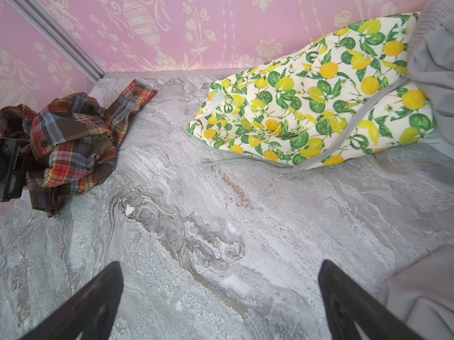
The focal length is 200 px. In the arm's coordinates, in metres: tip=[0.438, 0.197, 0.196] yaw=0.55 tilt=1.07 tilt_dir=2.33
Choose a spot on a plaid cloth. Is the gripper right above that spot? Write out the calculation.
Plaid cloth: at (75, 139)
Going straight down, the gripper lands at: (268, 284)
Gap right in the image ≈ -0.332 m
Gap up in the image ≈ 0.234 m
Image right, in the arm's axes = (cos(yaw), sin(yaw)) = (cos(0.55), sin(0.55)) = (0.853, 0.523)
Image up, in the arm's axes = (-sin(yaw), cos(yaw)) = (-0.523, 0.853)
Move = gap right · image right + gap up · image up = -0.332 · (0.853, 0.523) + 0.234 · (-0.523, 0.853) = (-0.406, 0.026) m
Target = tip + move = (0.438, 0.197) + (-0.406, 0.026) = (0.032, 0.223) m
Distance to move = √((-0.406)² + 0.026²) = 0.407 m
Lined up (within 0.02 m)? 0.407 ≥ 0.02, so no
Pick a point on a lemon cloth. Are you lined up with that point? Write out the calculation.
Lemon cloth: at (317, 108)
Going straight down, the gripper lands at: (268, 284)
Gap right in the image ≈ 0.096 m
Gap up in the image ≈ 0.180 m
Image right, in the arm's axes = (cos(yaw), sin(yaw)) = (cos(0.55), sin(0.55)) = (0.853, 0.523)
Image up, in the arm's axes = (-sin(yaw), cos(yaw)) = (-0.523, 0.853)
Move = gap right · image right + gap up · image up = 0.096 · (0.853, 0.523) + 0.180 · (-0.523, 0.853) = (-0.012, 0.204) m
Target = tip + move = (0.438, 0.197) + (-0.012, 0.204) = (0.426, 0.401) m
Distance to move = √((-0.012)² + 0.204²) = 0.204 m
Lined up (within 0.02 m)? 0.204 ≥ 0.02, so no
